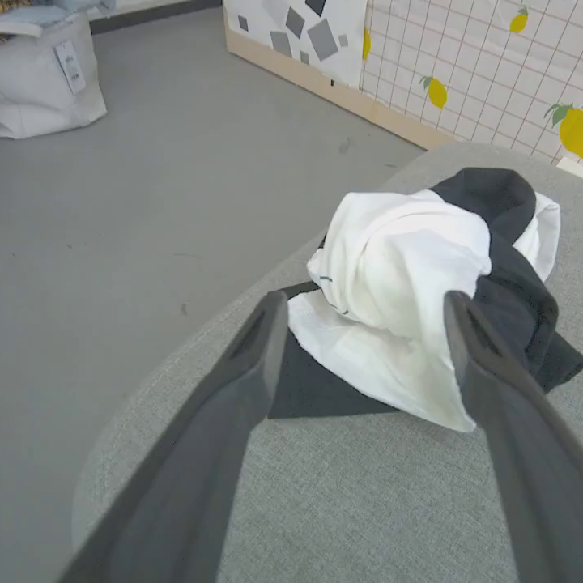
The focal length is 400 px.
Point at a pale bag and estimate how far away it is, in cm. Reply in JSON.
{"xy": [7, 82], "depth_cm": 87.5}
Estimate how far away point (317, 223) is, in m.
0.90
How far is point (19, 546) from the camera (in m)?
0.49
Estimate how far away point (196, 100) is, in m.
1.20
